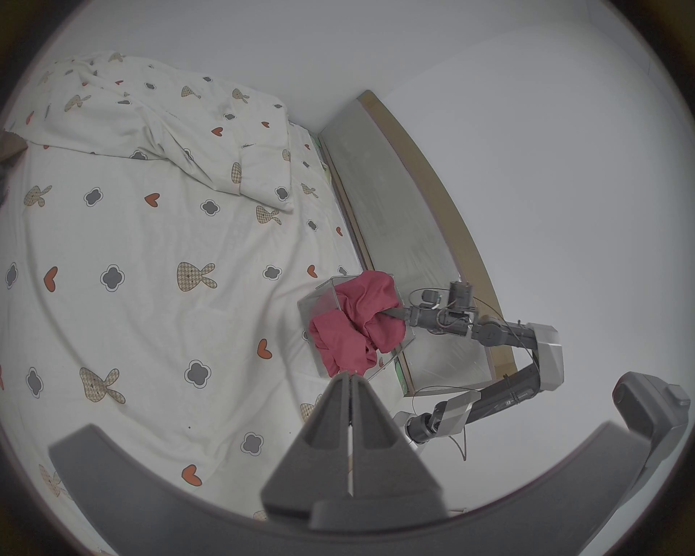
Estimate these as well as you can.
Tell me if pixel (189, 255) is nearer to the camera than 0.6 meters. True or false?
True.
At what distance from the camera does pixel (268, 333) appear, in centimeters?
39 centimeters.
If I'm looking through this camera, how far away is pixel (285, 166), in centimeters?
54 centimeters.
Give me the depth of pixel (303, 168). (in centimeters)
74 centimeters.
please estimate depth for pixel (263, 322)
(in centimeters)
39 centimeters.
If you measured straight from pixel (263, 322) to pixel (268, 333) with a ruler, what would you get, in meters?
0.03 meters.
